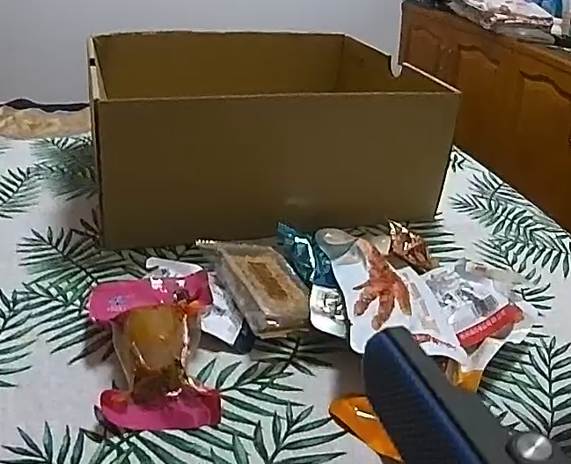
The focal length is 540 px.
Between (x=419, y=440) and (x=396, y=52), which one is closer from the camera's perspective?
(x=419, y=440)

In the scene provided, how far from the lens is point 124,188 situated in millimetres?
376

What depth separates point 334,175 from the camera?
1.424 feet

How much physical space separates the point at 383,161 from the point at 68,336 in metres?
0.280

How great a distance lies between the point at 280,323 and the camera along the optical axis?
317mm

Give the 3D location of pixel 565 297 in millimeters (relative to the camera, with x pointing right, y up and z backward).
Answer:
(241, -59, -413)

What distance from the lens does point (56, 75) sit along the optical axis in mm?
1989

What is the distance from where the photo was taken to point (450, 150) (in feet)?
1.534

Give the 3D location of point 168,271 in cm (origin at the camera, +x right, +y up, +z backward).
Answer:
(-7.8, -2.7, -35.6)

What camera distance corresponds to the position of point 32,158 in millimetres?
522

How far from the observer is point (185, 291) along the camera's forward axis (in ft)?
1.094

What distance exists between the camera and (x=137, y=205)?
0.387m

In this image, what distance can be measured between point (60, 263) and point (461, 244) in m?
0.340

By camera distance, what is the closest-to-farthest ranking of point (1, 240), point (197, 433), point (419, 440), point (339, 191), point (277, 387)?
point (419, 440)
point (197, 433)
point (277, 387)
point (1, 240)
point (339, 191)

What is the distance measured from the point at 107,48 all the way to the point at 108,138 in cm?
23.3

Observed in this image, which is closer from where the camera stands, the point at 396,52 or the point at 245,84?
the point at 245,84

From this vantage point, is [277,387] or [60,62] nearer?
[277,387]

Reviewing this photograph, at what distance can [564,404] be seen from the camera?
31.2 centimetres

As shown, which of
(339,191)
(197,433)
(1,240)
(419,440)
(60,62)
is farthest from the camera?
(60,62)

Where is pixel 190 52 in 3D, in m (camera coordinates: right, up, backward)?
(-0.100, 0.198, -0.566)

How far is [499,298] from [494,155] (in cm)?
172.1

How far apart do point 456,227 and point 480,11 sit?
1607 mm

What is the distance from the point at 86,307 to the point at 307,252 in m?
0.160
